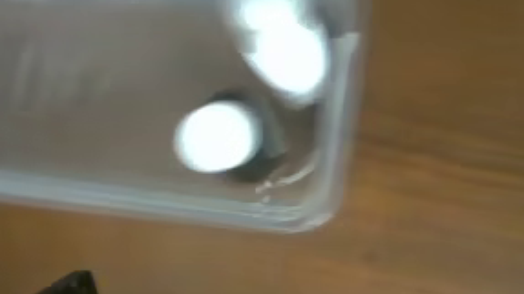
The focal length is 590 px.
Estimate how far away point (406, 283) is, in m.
0.365
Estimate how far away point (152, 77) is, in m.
0.383
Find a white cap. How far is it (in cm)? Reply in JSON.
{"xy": [220, 128], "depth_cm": 26.9}
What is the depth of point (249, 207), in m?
0.373
